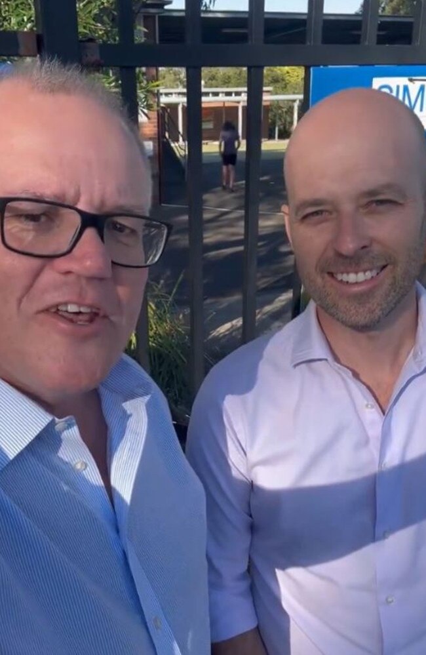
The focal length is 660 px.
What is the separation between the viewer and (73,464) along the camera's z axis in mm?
1129

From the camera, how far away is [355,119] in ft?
5.55

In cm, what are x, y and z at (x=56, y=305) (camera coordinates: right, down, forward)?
(-26, -4, 107)

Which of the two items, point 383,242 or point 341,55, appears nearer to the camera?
point 383,242

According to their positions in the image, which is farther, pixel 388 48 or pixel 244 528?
pixel 388 48

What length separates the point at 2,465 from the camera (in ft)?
3.31

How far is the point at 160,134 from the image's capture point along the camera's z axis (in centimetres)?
612

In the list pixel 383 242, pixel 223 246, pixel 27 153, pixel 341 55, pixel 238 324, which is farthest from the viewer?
pixel 223 246

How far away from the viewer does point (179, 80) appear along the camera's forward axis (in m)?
5.74

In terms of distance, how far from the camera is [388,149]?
1.66 m

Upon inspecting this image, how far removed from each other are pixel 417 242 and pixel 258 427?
635 millimetres

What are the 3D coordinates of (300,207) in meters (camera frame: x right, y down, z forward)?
(0.23, -0.31, 1.72)

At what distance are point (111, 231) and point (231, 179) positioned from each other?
58.9 ft

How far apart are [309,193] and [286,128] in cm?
2986

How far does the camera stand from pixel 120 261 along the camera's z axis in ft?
3.91

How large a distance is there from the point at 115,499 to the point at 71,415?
19cm

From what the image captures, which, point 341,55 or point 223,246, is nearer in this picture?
point 341,55

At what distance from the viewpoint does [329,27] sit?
12.4ft

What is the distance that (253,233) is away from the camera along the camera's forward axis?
2.76m

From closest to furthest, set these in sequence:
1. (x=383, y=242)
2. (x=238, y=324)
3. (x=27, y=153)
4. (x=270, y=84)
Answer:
(x=27, y=153) < (x=383, y=242) < (x=238, y=324) < (x=270, y=84)

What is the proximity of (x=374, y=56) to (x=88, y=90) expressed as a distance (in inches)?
73.3

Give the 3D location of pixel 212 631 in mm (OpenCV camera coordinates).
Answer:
(-3, 797, 1718)

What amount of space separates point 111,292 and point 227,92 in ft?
64.5
